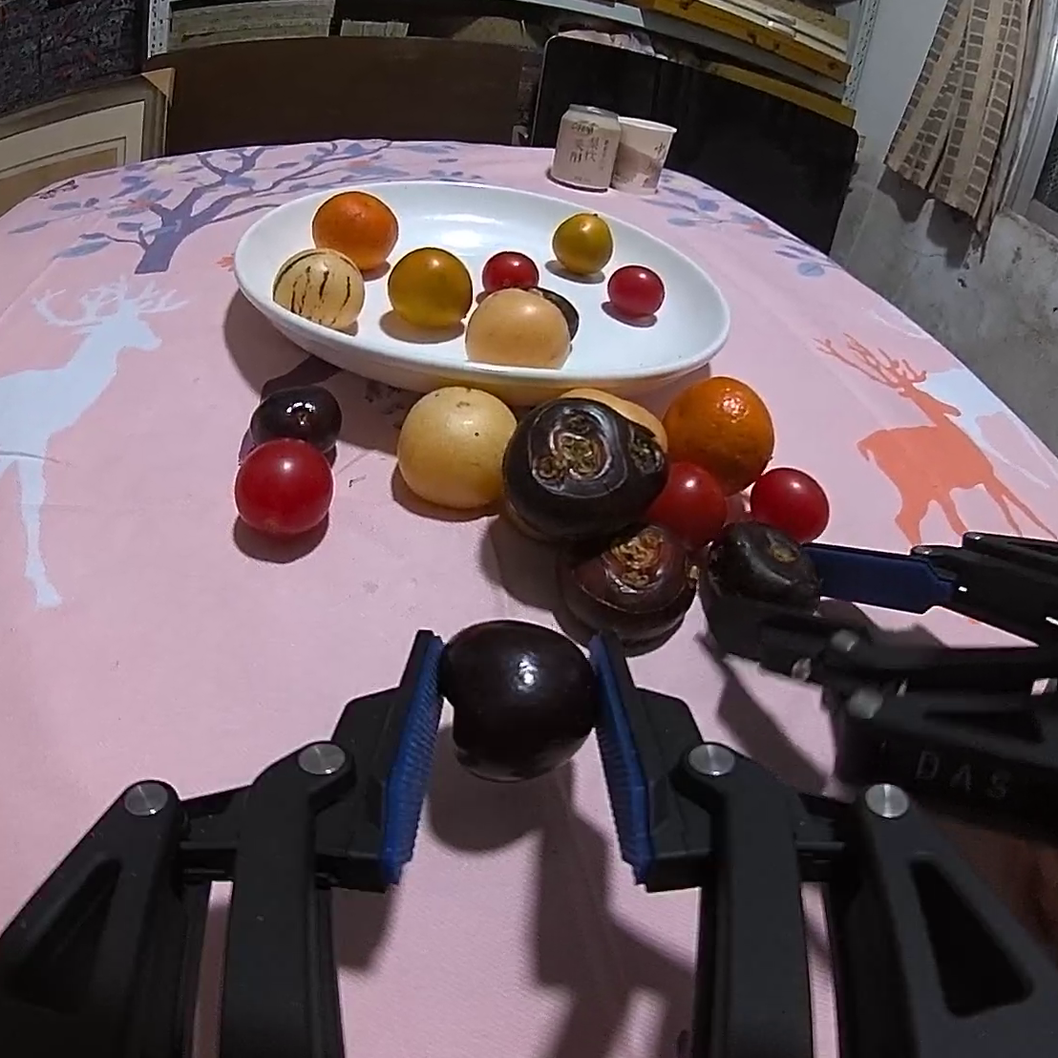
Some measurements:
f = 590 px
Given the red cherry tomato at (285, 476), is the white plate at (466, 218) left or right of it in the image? Right.
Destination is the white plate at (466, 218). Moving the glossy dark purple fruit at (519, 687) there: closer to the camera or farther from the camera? Farther.
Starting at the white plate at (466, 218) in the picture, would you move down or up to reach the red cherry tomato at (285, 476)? Down.
